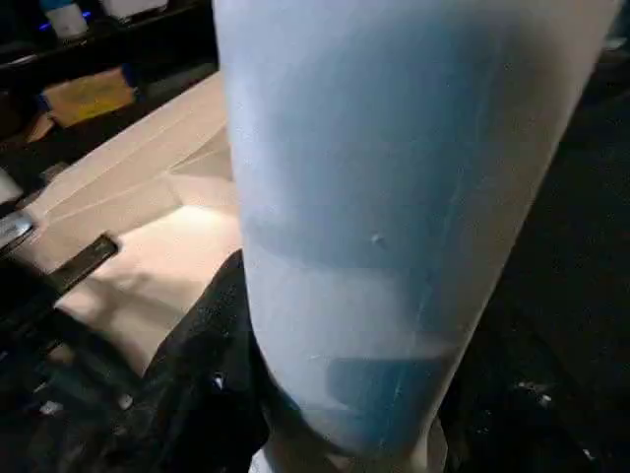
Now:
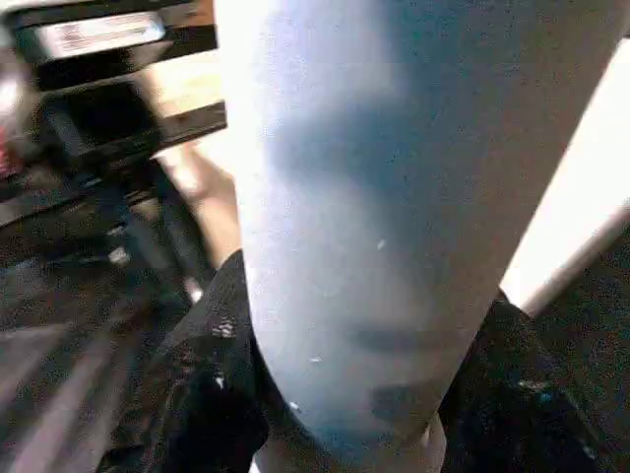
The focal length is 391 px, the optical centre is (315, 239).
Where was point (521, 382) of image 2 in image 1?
on the gripper
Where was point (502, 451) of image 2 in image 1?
on the gripper
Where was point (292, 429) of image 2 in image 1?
on the gripper
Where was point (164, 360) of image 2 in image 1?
on the gripper
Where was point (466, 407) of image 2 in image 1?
on the gripper
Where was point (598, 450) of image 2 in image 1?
on the gripper
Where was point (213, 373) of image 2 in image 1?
on the gripper
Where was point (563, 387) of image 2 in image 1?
on the gripper
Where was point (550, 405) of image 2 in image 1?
on the gripper
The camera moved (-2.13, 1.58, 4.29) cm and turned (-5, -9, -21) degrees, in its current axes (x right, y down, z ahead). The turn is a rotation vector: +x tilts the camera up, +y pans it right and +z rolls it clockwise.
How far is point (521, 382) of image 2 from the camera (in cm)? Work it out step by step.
Match in image 1: it moves with the camera, so can't triangulate
Depth by eye ≈ 6.1 cm
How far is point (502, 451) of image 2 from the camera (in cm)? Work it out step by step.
Match in image 1: it moves with the camera, so can't triangulate
Depth by eye ≈ 6.2 cm
